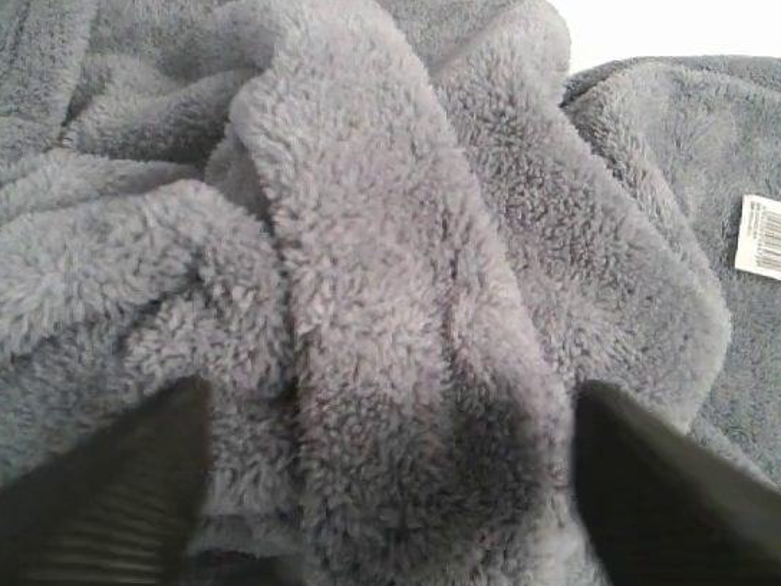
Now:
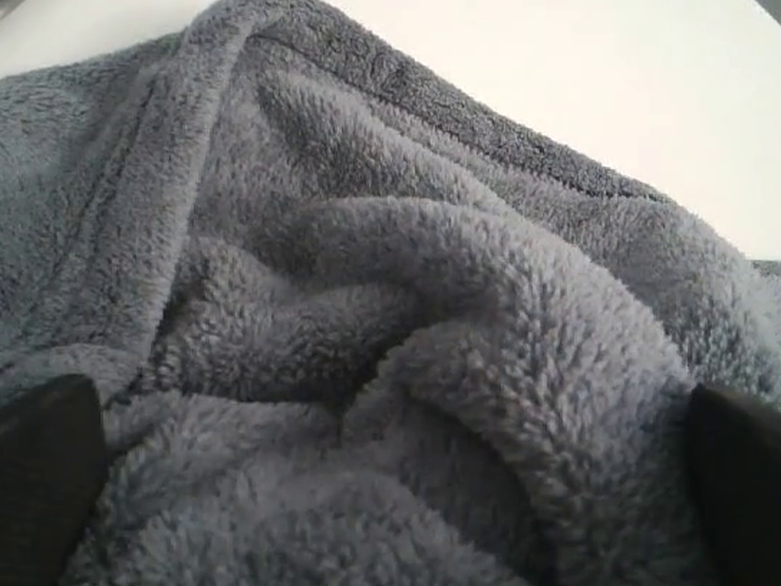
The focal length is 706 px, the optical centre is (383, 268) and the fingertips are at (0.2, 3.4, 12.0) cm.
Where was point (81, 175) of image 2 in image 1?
[10, 8]
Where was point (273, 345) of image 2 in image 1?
[147, 117]
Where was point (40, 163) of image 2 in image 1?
out of view
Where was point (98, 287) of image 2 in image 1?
[15, 79]
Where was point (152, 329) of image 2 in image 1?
[59, 110]
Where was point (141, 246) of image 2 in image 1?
[46, 45]
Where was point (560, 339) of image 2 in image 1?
[298, 65]
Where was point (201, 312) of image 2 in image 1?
[98, 101]
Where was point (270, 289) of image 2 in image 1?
[159, 86]
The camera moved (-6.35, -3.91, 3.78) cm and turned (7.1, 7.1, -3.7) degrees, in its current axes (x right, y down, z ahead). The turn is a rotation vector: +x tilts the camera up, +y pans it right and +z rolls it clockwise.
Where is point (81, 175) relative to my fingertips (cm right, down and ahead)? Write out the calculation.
Match in image 1: (10, 8)
Lens distortion: small
Corrected for the turn = (10, 8) rotated by (-7.1, -7.1, 3.7) degrees = (-76, 61)
Disparity in x = -76 - 81 = -157 px
Pixels from centre = -76 - 383 = -459 px
Depth = (focal length · move right - pixels from centre · move ahead) / disparity = (706 · (-6.35) - (-459) · 3.78) / (-157) = (-4483.1 - (-1735.02)) / (-157) = -2748.08 / (-157) = 17.5 cm
Right of the camera = (x - centre x) · depth / focal length = (81 - 383) · 17.5 / 706 = -7.5 cm
Down from the camera = (y - centre y) · depth / focal length = (175 - 268) · 17.5 / 706 = -2.3 cm
From the fingertips = (right, down, depth) - fingertips = (-7.5, -2.3, 17.5) - (0.2, 3.4, 12.0) = (-7.7, -5.7, 5.5) cm
Between the fingers? no
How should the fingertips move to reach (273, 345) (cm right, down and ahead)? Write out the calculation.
Match in image 1: (147, 117)
Lens distortion: small
Corrected for the turn = (147, 117) rotated by (-7.1, -7.1, 3.7) degrees = (59, 183)
Disparity in x = 59 - 273 = -214 px
Pixels from centre = 59 - 383 = -324 px
Depth = (focal length · move right - pixels from centre · move ahead) / disparity = (706 · (-6.35) - (-324) · 3.78) / (-214) = (-4483.1 - (-1224.72)) / (-214) = -3258.38 / (-214) = 15.2 cm
Right of the camera = (x - centre x) · depth / focal length = (273 - 383) · 15.2 / 706 = -2.4 cm
Down from the camera = (y - centre y) · depth / focal length = (345 - 268) · 15.2 / 706 = 1.7 cm
From the fingertips = (right, down, depth) - fingertips = (-2.4, 1.7, 15.2) - (0.2, 3.4, 12.0) = (-2.6, -1.7, 3.2) cm
Between the fingers? no
